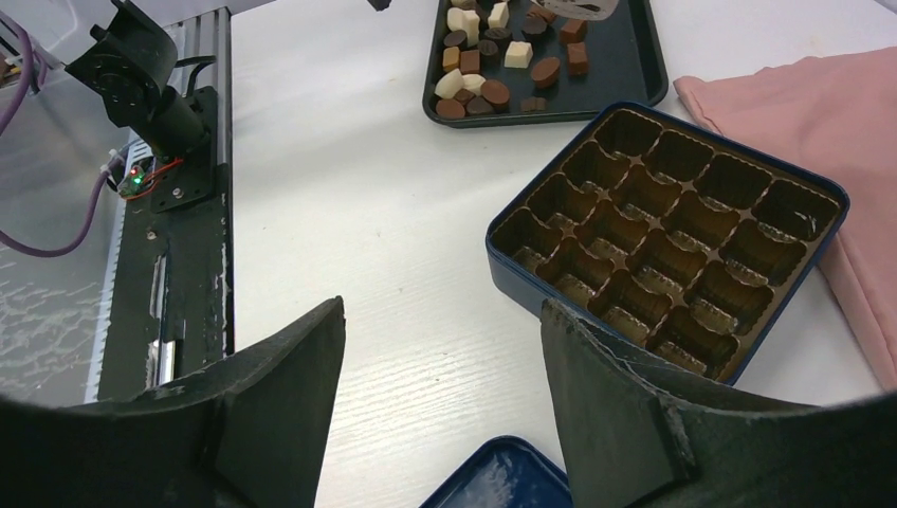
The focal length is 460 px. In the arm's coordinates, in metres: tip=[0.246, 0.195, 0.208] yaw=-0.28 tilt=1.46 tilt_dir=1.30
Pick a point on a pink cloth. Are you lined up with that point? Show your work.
Pink cloth: pixel (811, 110)
Where the gripper would land, going straight down: (489, 432)
Gap right in the image ~ 0.277 m
Gap up in the image ~ 0.227 m
Image right, in the arm's axes = (cos(yaw), sin(yaw)) = (cos(-0.28), sin(-0.28)) = (0.961, -0.276)
Image up, in the arm's axes = (-sin(yaw), cos(yaw)) = (0.276, 0.961)
Move = gap right * image right + gap up * image up = 0.277 * (0.961, -0.276) + 0.227 * (0.276, 0.961) = (0.329, 0.142) m
Target = tip + move = (0.246, 0.195) + (0.329, 0.142) = (0.575, 0.337) m
Distance to move = sqrt(0.329**2 + 0.142**2) = 0.358 m
Lined up (within 0.02 m)? 0.358 >= 0.02, so no
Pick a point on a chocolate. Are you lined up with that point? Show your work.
Chocolate: pixel (546, 69)
Where the gripper would land, going straight down: (489, 432)
Gap right in the image ~ 0.081 m
Gap up in the image ~ 0.352 m
Image right, in the arm's axes = (cos(yaw), sin(yaw)) = (cos(-0.28), sin(-0.28)) = (0.961, -0.276)
Image up, in the arm's axes = (-sin(yaw), cos(yaw)) = (0.276, 0.961)
Move = gap right * image right + gap up * image up = 0.081 * (0.961, -0.276) + 0.352 * (0.276, 0.961) = (0.175, 0.316) m
Target = tip + move = (0.246, 0.195) + (0.175, 0.316) = (0.421, 0.511) m
Distance to move = sqrt(0.175**2 + 0.316**2) = 0.361 m
Lined up (within 0.02 m)? 0.361 >= 0.02, so no
